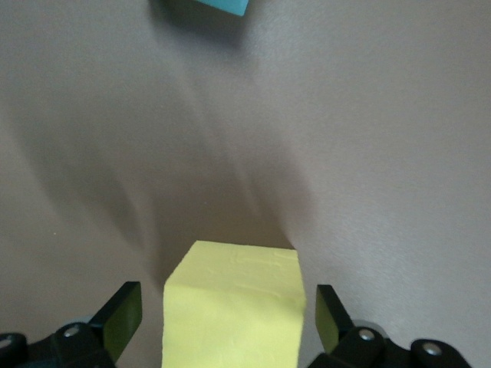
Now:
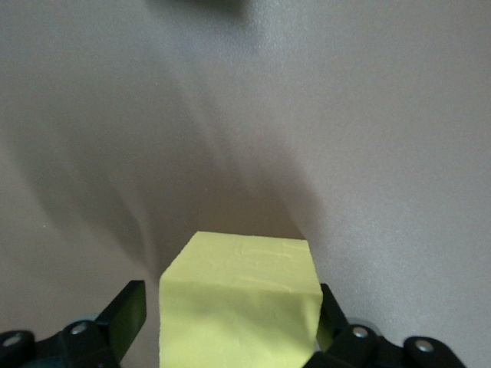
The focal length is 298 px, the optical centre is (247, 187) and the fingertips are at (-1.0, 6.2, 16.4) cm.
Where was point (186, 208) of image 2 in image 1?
[187, 218]
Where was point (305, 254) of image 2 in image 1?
[294, 263]
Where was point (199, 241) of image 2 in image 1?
[199, 250]
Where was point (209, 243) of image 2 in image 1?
[207, 252]
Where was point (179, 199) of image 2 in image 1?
[180, 209]
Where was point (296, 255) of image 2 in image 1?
[285, 264]
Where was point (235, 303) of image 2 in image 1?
[230, 307]
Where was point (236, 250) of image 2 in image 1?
[232, 259]
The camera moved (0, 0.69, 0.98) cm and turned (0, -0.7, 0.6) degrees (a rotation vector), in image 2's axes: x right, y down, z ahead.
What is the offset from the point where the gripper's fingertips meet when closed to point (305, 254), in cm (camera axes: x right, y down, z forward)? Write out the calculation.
Same point in image 1: (294, 263)
Lens distortion: small
With the camera's turn undone = (294, 263) rotated by (0, 0.7, -0.6) degrees = (299, 263)
Shift in y = 263 - 254 = 9 px, too small to triangulate
Depth ≈ 15.0 cm
Right of the camera = (x - centre x) × depth / focal length = (305 - 247) × 15.0 / 298 = 2.9 cm
Down from the camera = (y - centre y) × depth / focal length = (254 - 187) × 15.0 / 298 = 3.4 cm
Offset = (right, down, depth) - fingertips = (2.9, 3.4, 15.0) - (-1.0, 6.2, 16.4) = (3.9, -2.8, -1.4) cm
Between the fingers? no
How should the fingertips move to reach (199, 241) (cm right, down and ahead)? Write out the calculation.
Same point in image 1: (199, 250)
Lens distortion: small
With the camera's turn undone = (199, 250) rotated by (0, 0.7, -0.6) degrees = (203, 250)
Shift in y = 250 - 241 = 9 px, too small to triangulate
Depth ≈ 15.6 cm
Right of the camera = (x - centre x) × depth / focal length = (199 - 247) × 15.6 / 298 = -2.5 cm
Down from the camera = (y - centre y) × depth / focal length = (241 - 187) × 15.6 / 298 = 2.8 cm
Offset = (right, down, depth) - fingertips = (-2.5, 2.8, 15.6) - (-1.0, 6.2, 16.4) = (-1.5, -3.4, -0.8) cm
Between the fingers? no
